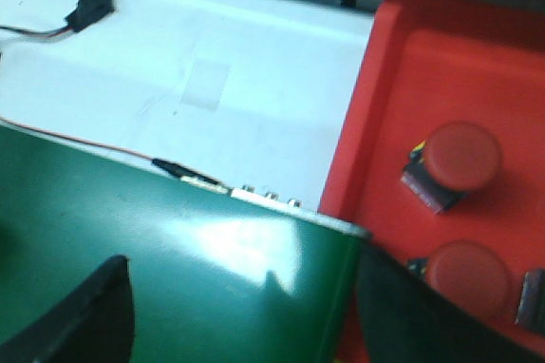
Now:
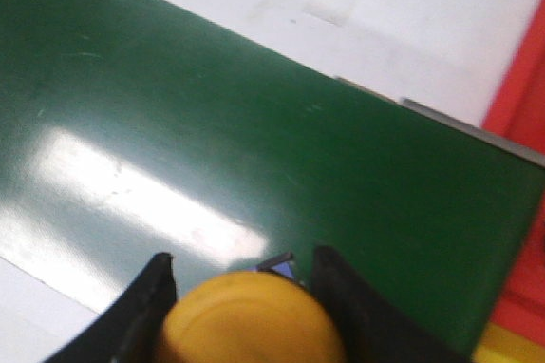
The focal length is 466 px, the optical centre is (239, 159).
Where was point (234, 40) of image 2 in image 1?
[95, 163]
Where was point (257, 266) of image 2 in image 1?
hidden
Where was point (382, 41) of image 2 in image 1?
[249, 117]
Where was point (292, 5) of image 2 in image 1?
[172, 99]
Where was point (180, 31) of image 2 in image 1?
[54, 163]
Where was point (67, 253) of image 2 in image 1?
out of view
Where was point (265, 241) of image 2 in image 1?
hidden
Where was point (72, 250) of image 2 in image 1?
out of view
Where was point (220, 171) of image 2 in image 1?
hidden
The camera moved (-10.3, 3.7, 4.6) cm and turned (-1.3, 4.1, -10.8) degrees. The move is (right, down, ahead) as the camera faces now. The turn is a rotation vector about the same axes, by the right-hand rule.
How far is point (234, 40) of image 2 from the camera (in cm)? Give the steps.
Same point in image 1: (95, 163)
Lens distortion: small
With the camera's turn undone = (95, 163) rotated by (1.3, -4.1, 10.8) degrees = (61, 122)
Shift in x = 61 - 234 = -173 px
Pixels from centre = 61 - 239 = -178 px
Depth = (focal length × move right - pixels from centre × move ahead) / shift = (466 × (-10.3) - (-178) × 4.6) / (-173) = (-4799.8 - (-818.8)) / (-173) = -3981 / (-173) = 23.0 cm
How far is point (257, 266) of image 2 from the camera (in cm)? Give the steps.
Same point in image 1: hidden, so can't triangulate
Estimated depth ≈ 20.7 cm
